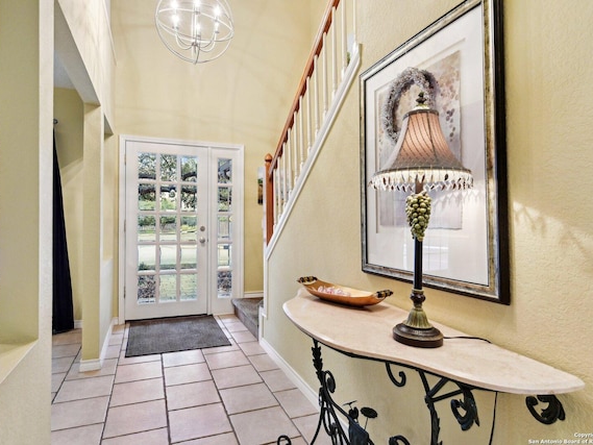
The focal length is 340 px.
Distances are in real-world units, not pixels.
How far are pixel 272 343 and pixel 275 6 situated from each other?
4.22 m

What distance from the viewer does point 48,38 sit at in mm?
1385

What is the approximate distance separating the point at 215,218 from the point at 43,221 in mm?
2901

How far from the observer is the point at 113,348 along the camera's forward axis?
3115 millimetres

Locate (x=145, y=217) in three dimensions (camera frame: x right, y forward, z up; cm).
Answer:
(-177, 395, 6)

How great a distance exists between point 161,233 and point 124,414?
226cm

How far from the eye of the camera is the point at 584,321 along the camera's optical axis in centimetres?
94

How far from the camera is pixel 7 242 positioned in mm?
1235

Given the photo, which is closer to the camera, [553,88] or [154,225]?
[553,88]

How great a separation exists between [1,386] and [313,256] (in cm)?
168

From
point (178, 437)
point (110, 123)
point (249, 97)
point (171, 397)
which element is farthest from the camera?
point (249, 97)

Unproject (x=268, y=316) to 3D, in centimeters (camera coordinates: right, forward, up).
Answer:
(-26, 309, -84)

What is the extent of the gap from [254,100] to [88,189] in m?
2.45

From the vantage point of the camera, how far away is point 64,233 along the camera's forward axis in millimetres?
3546

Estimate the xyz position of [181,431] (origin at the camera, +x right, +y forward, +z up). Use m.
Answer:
(-0.65, 1.92, -1.18)

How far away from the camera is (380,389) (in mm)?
1653

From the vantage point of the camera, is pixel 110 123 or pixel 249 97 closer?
pixel 110 123

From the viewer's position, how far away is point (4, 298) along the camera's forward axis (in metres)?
1.23

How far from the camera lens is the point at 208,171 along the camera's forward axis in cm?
421

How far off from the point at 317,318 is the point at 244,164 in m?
3.27

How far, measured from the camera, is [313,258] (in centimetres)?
234

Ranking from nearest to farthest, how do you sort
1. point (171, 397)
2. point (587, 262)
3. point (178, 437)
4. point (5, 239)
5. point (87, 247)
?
point (587, 262) → point (5, 239) → point (178, 437) → point (171, 397) → point (87, 247)

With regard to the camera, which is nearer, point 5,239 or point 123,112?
point 5,239
